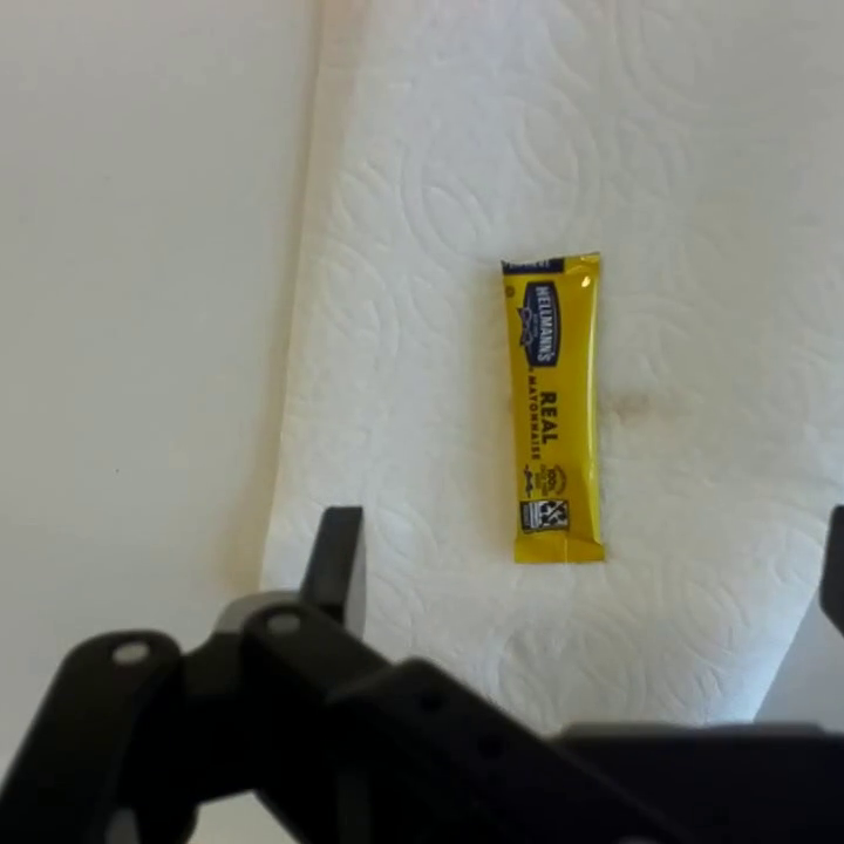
### Would the sachet go between two walls 1 centimeter apart? (Y/N)
N

### how big is the sachet lengthwise
Reply in plain English.
Around 9.9 centimeters long.

